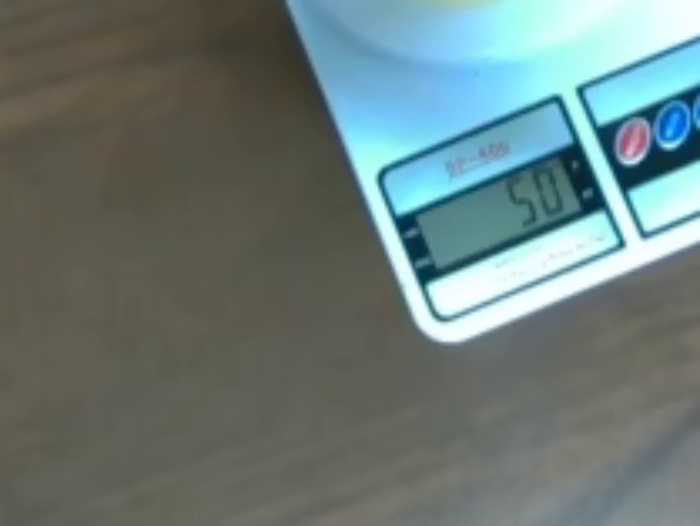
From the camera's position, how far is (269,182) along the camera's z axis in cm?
39.1

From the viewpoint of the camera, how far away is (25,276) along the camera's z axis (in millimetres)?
399

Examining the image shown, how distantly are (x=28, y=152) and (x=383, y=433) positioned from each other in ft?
0.545

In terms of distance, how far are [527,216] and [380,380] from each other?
0.075 metres

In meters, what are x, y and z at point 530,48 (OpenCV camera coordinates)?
(0.060, -0.071, 0.354)

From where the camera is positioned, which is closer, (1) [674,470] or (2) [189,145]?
(1) [674,470]

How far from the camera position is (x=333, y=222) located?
0.385m

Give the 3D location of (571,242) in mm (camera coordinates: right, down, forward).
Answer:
(73, -7, 356)

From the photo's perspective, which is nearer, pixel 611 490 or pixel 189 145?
pixel 611 490

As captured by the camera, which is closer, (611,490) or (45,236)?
(611,490)

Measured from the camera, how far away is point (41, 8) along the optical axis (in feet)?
1.363

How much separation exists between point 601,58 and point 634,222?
0.184 ft

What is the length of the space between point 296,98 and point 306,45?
0.027 metres

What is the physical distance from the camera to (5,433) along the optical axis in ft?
1.282

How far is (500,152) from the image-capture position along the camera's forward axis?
0.359 metres

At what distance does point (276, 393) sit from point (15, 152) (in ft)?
0.437

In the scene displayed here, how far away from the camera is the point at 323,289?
382 mm

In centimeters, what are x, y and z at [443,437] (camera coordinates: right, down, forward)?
(3.2, 5.7, 36.8)

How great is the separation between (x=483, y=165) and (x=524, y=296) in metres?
0.045

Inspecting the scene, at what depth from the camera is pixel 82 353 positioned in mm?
391

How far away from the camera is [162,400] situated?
38.4 cm
